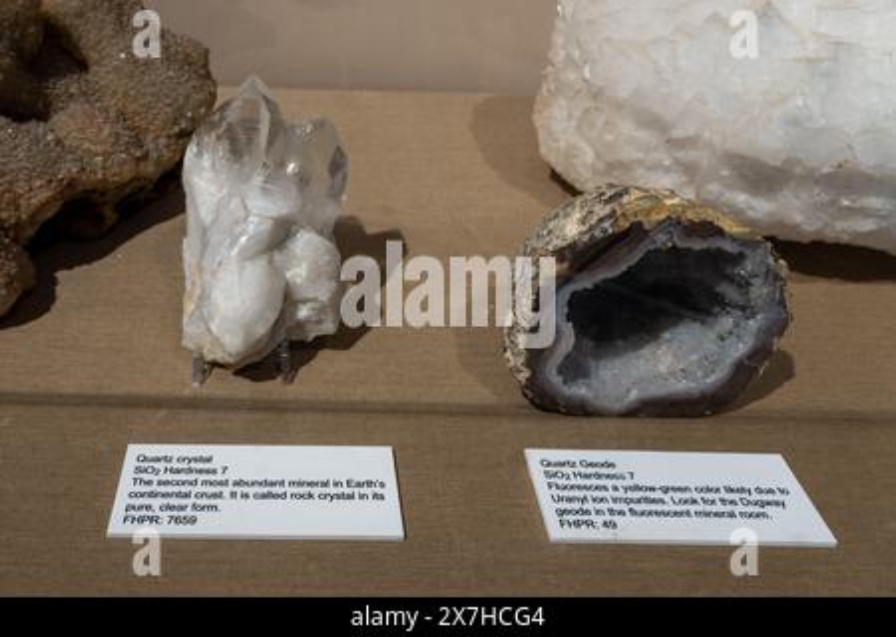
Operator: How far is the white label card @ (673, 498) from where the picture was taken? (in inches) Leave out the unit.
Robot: 25.4
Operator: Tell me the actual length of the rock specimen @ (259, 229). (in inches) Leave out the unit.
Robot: 4.0
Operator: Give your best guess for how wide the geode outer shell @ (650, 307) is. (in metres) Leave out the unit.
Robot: 0.100
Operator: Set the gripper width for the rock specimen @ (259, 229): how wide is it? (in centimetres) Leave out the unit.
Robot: 5.2
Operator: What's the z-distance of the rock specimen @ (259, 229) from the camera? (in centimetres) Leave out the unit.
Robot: 70.1
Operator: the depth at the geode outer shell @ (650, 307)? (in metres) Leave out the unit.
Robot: 0.710
